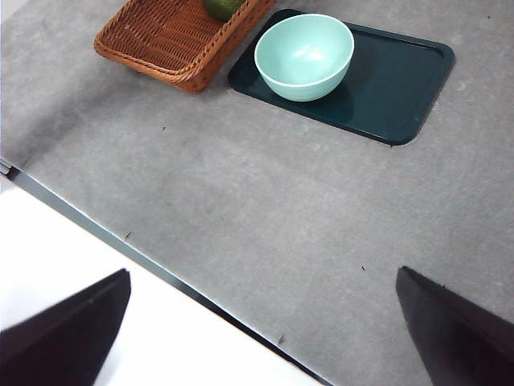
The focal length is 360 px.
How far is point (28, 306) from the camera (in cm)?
42.1
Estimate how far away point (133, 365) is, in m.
0.369
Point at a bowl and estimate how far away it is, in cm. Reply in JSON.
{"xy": [304, 56], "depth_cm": 49.3}
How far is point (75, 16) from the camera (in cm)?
67.0
